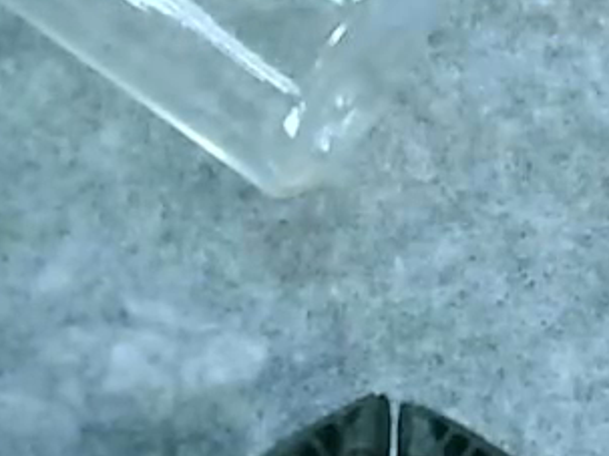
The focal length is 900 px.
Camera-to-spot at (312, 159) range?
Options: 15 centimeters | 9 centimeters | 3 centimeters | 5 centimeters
15 centimeters

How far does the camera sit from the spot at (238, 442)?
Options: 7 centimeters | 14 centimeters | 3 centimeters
14 centimeters

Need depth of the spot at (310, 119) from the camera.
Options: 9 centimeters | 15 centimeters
15 centimeters

